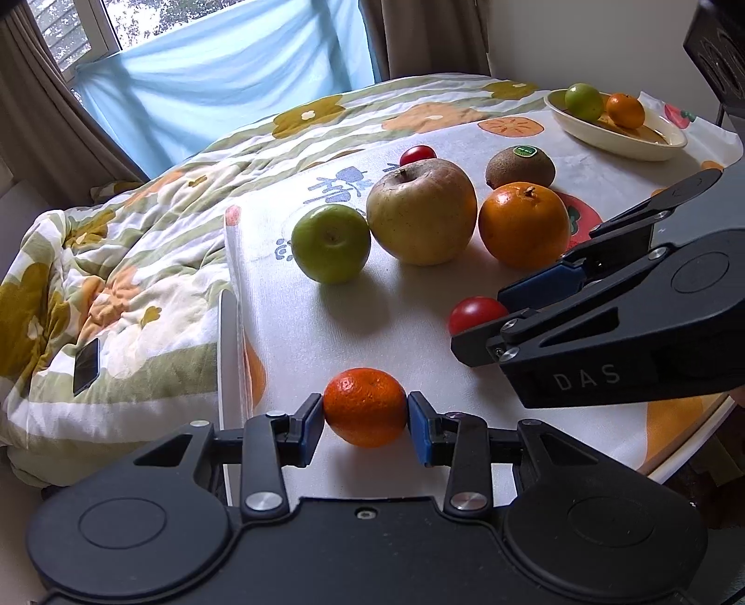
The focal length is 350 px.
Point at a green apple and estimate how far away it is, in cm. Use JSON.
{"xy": [329, 242], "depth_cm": 20.2}
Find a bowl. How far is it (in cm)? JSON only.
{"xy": [629, 144], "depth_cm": 24.0}
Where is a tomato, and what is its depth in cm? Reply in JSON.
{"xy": [471, 312], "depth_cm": 16.6}
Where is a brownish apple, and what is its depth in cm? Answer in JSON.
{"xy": [423, 209], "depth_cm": 18.4}
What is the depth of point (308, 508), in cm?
6.1
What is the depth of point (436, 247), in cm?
19.5
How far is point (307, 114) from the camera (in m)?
1.025
